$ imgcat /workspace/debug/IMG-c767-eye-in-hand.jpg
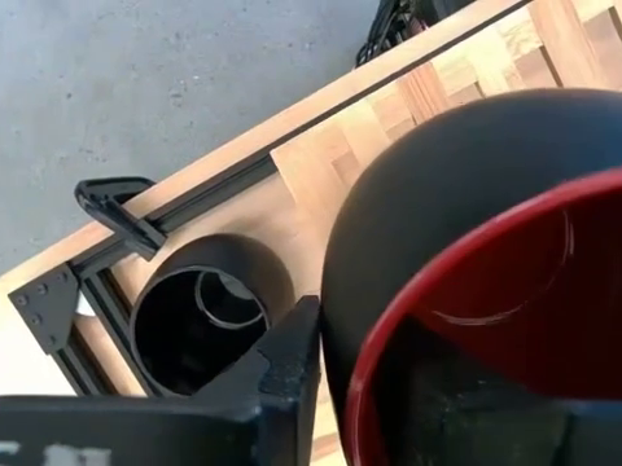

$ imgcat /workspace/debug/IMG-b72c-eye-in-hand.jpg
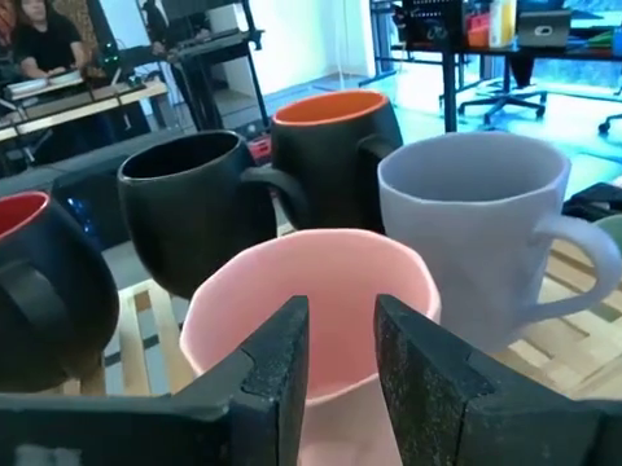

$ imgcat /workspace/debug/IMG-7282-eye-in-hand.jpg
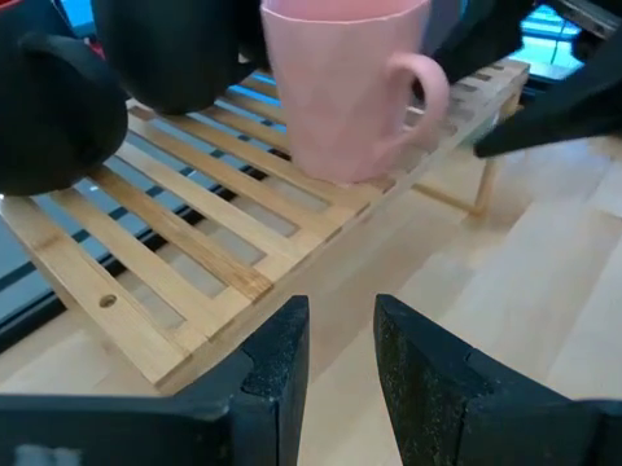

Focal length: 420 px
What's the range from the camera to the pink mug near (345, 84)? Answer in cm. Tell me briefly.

Maybe 21.1 cm.

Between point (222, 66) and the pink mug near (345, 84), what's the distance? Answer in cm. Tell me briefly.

Roughly 13.4 cm.

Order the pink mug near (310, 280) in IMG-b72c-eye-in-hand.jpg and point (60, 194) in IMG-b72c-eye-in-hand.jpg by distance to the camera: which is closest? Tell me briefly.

The nearer one is the pink mug near (310, 280) in IMG-b72c-eye-in-hand.jpg.

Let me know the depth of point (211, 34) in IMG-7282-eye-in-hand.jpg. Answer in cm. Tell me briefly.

29.0 cm, roughly.

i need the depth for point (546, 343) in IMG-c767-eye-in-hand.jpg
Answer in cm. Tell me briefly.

Looks like 14.1 cm.

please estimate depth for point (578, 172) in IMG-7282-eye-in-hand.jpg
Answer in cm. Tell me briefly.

About 52.9 cm from the camera.

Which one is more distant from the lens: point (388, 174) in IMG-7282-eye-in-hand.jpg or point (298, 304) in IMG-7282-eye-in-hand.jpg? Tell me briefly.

Probably point (388, 174) in IMG-7282-eye-in-hand.jpg.

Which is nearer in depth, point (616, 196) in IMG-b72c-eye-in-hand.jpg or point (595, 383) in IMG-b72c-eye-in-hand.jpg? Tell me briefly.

I'd say point (595, 383) in IMG-b72c-eye-in-hand.jpg.

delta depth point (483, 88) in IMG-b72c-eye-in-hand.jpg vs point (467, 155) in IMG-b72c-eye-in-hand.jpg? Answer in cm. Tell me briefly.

330.4 cm behind.

